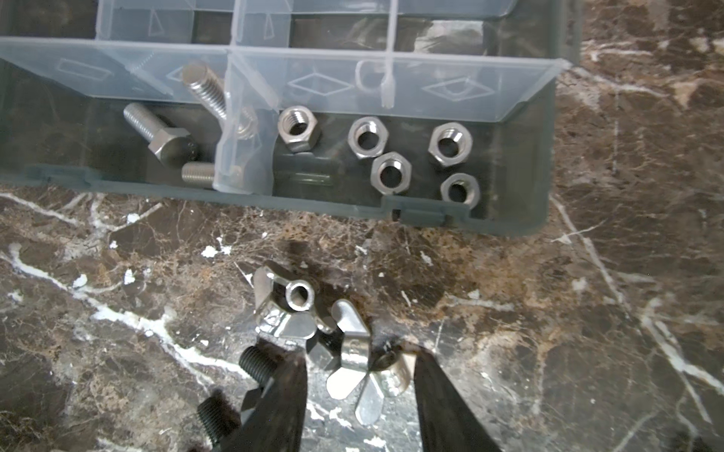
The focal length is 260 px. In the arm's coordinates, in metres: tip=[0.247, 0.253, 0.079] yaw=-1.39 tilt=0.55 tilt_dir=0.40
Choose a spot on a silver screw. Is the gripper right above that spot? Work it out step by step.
Silver screw: at (172, 145)
Spot straight below the gripper: (373, 315)
Offset right in the picture ≈ -0.122 m
Offset up in the picture ≈ 0.100 m
Picture right, in the arm's axes = (cos(yaw), sin(yaw)) = (cos(-1.39), sin(-1.39)) = (0.180, -0.984)
Picture up, in the arm's axes = (-sin(yaw), cos(yaw)) = (0.984, 0.180)
Move = offset right × picture right + offset up × picture up = -0.122 × (0.180, -0.984) + 0.100 × (0.984, 0.180) = (0.076, 0.138) m
Target = tip + move = (0.247, 0.253) + (0.076, 0.138) = (0.323, 0.391) m
Distance to move = √(0.076² + 0.138²) = 0.158 m
Lined up (within 0.02 m)? 0.158 ≥ 0.02, so no
